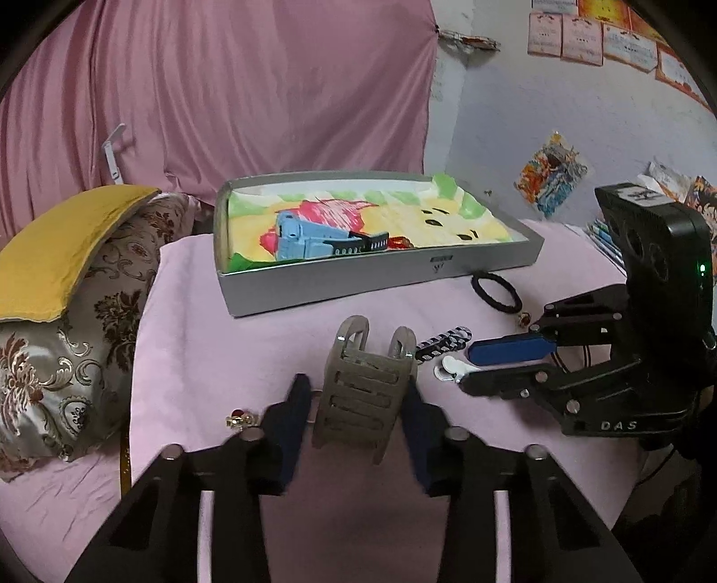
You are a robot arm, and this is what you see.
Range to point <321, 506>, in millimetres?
100 mm

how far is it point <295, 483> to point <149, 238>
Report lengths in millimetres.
679 mm

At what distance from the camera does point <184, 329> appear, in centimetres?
16.4 cm

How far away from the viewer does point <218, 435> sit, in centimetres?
11.8 cm

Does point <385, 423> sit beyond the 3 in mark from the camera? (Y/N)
Y

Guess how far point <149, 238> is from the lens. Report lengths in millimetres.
520 mm

